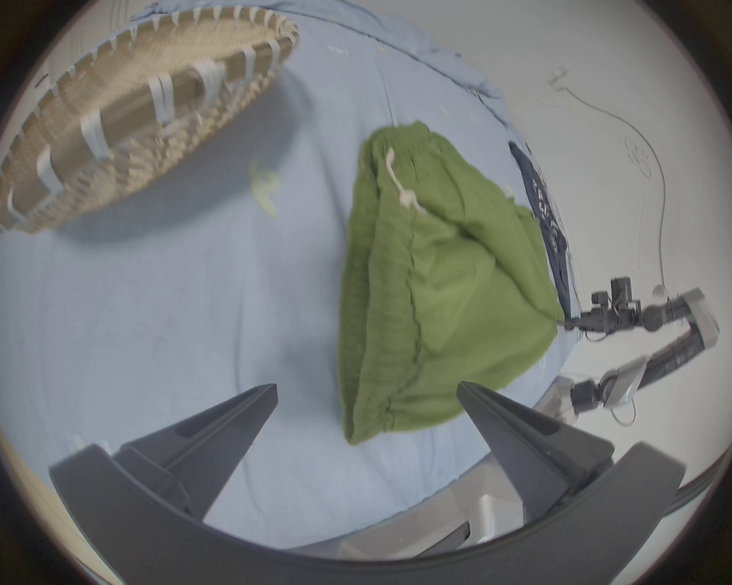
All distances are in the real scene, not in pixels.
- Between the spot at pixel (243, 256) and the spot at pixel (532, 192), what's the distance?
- 75.2 cm
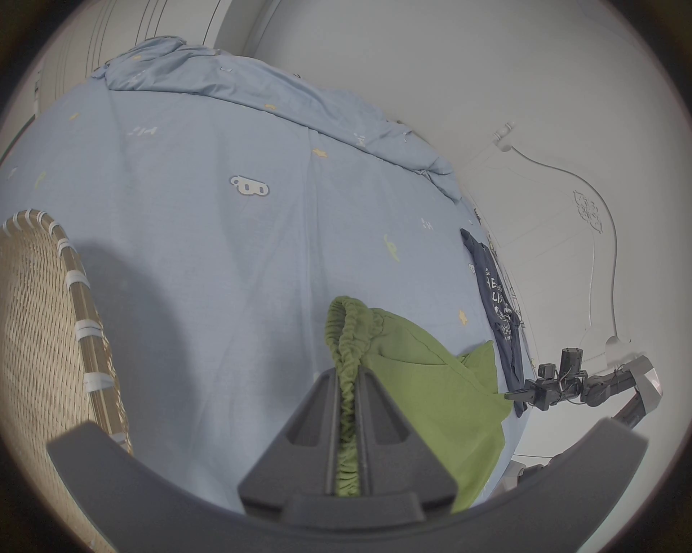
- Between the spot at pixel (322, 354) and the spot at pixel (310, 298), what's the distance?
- 5.8 cm
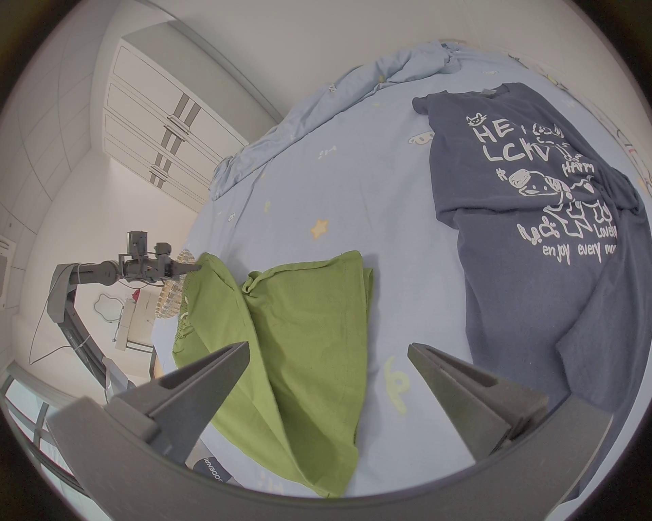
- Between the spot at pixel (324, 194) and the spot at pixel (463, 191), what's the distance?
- 22.4 cm
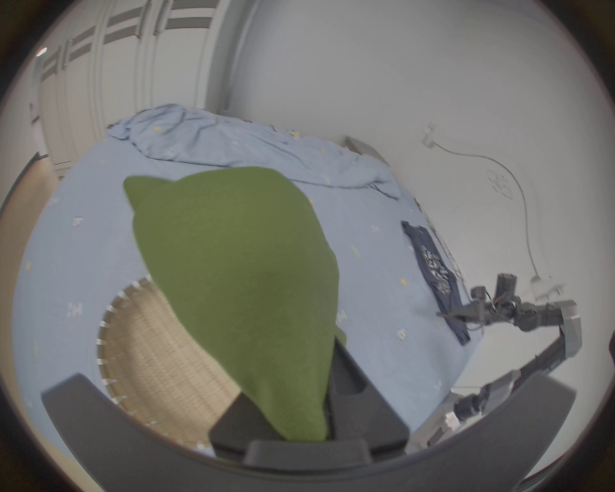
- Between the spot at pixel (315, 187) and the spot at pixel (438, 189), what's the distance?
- 97.6 cm
